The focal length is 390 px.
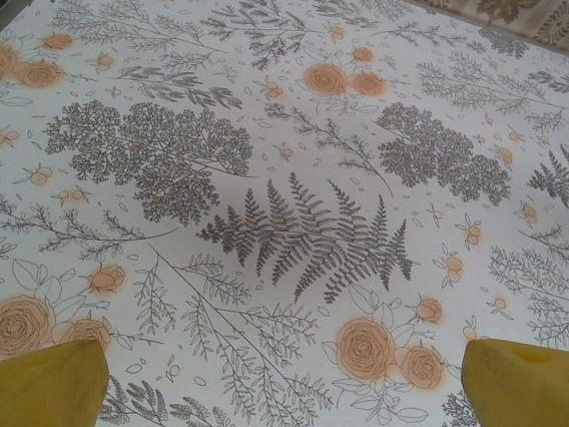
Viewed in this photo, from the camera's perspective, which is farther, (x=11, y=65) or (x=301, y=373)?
(x=11, y=65)

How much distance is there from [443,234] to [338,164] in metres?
0.10

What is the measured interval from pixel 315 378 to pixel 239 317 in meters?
0.06

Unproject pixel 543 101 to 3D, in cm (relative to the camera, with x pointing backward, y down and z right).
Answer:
(-39.4, -11.5, 26.7)

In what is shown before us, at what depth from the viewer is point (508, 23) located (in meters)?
0.46

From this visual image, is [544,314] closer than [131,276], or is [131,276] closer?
[131,276]

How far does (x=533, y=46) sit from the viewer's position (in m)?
0.43

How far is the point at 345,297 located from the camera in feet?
0.89

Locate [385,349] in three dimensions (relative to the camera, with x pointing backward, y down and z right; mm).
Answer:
(-260, 91, 68)

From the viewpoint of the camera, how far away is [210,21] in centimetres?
37.5

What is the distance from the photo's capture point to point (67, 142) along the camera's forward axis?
0.969 ft

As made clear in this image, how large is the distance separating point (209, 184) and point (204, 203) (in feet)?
0.05

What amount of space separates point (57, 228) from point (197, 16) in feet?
0.78

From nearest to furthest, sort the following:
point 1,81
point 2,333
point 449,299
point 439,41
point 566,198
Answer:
point 2,333 → point 449,299 → point 1,81 → point 566,198 → point 439,41

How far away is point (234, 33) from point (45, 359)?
356 mm

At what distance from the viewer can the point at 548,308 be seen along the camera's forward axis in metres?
0.29

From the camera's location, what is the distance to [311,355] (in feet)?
0.83

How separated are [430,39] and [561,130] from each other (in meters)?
0.16

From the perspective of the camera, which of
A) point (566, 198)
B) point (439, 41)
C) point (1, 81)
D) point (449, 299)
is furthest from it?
point (439, 41)

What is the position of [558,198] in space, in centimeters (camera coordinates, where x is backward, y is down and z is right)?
(-33.9, -1.3, 24.4)

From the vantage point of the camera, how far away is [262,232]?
286 mm

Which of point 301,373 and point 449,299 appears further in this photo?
point 449,299

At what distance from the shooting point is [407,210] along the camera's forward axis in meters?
0.31
